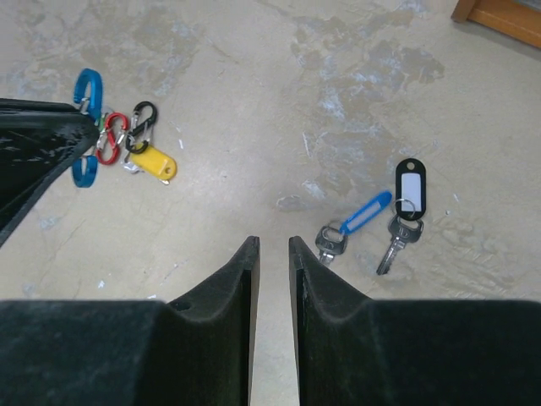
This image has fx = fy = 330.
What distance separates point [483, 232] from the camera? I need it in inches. 9.6 inches
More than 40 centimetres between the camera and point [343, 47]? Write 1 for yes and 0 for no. 0
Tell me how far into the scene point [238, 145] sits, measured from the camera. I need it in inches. 11.5 inches
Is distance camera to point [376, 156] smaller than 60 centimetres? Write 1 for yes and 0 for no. 1
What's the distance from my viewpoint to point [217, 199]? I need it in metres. 0.291 metres
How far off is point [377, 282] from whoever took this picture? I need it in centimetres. 25.9 centimetres
